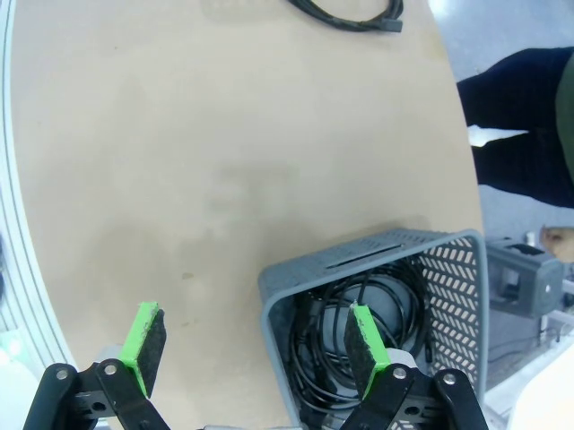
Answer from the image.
Checking: how far is the spot at pixel (113, 266) from my camera right now?
[A] 337 millimeters [B] 730 millimeters
A
which one is more distant the spot at pixel (273, 361) or the spot at pixel (224, 306)
[A] the spot at pixel (224, 306) [B] the spot at pixel (273, 361)
A
I need to know which is nearer the camera, the spot at pixel (527, 232) or the spot at pixel (534, 413).
[A] the spot at pixel (534, 413) [B] the spot at pixel (527, 232)
A
What distance separates the spot at pixel (97, 273) from the camera?
[A] 334 millimeters [B] 171 millimeters
A
Tell me the distance between the camera and the spot at pixel (106, 165).
[A] 326 millimeters [B] 206 millimeters [C] 516 millimeters
A
distance the spot at pixel (527, 232) and the spot at pixel (106, 165)
[A] 1939 millimeters [B] 1353 millimeters
A
